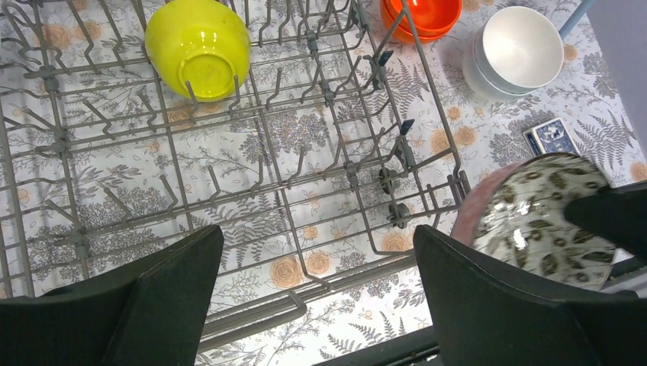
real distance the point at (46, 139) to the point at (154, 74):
0.144 m
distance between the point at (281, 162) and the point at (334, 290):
0.212 m
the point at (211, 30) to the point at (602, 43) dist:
0.681 m
